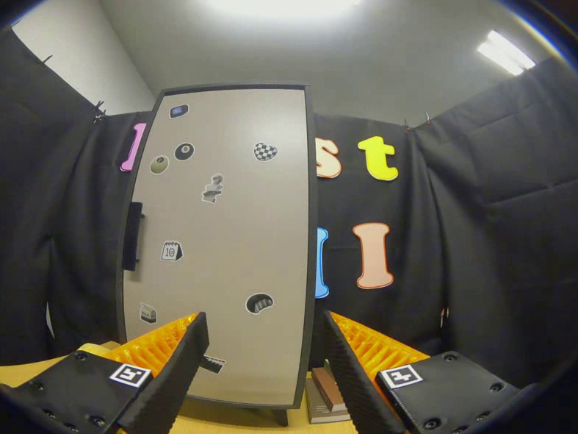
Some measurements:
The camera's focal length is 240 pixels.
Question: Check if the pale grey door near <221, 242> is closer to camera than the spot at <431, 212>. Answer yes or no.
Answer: Yes

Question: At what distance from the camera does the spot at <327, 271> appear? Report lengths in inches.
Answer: 38.6 in

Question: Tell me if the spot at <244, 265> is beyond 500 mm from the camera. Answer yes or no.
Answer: No

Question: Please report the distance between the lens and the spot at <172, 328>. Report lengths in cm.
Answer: 11.1 cm

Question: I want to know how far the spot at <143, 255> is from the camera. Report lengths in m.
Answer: 0.386 m

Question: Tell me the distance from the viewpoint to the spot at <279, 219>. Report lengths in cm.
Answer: 40.5 cm

